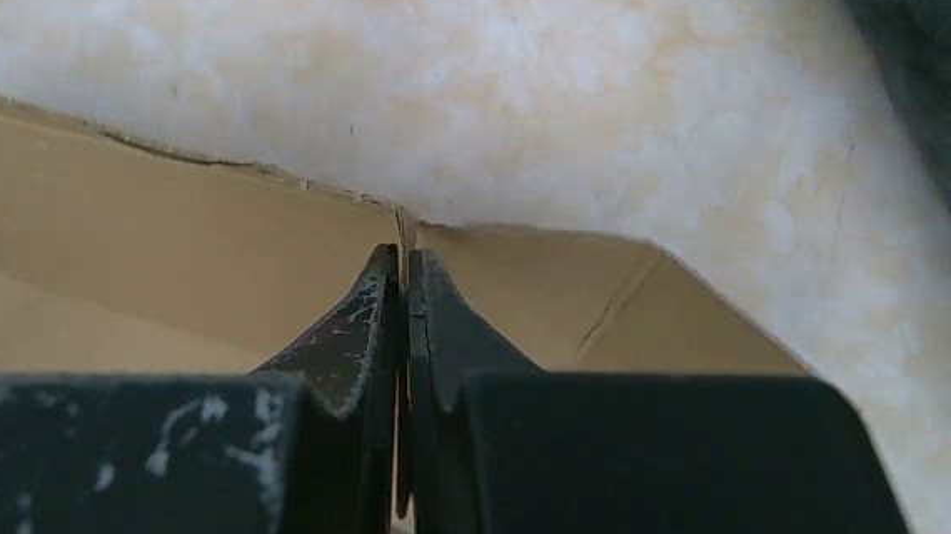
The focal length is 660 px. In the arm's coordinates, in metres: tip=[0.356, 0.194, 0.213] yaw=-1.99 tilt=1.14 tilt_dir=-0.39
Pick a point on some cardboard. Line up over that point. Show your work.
Cardboard: pixel (55, 294)
Spot straight below the gripper: (427, 319)
Offset right in the image ≈ -0.203 m
Offset up in the image ≈ 0.013 m
Image right, in the arm's axes = (cos(yaw), sin(yaw)) = (cos(-1.99), sin(-1.99)) = (-0.407, -0.913)
Image up, in the arm's axes = (-sin(yaw), cos(yaw)) = (0.913, -0.407)
Move = offset right × image right + offset up × image up = -0.203 × (-0.407, -0.913) + 0.013 × (0.913, -0.407) = (0.094, 0.180) m
Goal = tip + move = (0.356, 0.194) + (0.094, 0.180) = (0.450, 0.374) m
Length of the move = √(0.094² + 0.180²) = 0.203 m
Lined up already (within 0.02 m)? 0.203 ≥ 0.02, so no
